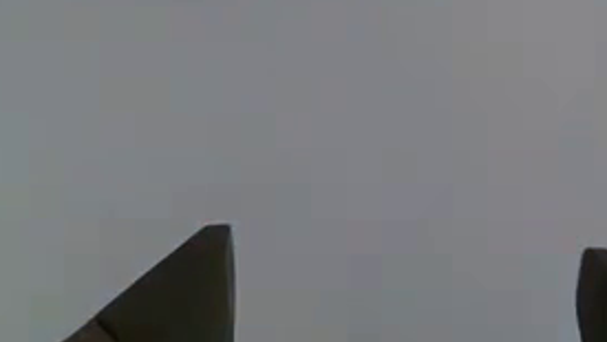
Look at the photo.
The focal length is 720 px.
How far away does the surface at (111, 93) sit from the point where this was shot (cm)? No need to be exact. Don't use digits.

Twenty-five centimetres.

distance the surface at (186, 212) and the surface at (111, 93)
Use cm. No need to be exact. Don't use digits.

Five centimetres.

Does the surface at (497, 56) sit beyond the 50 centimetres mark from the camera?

No.

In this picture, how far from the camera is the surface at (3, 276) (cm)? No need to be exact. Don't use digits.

Twenty-five centimetres.

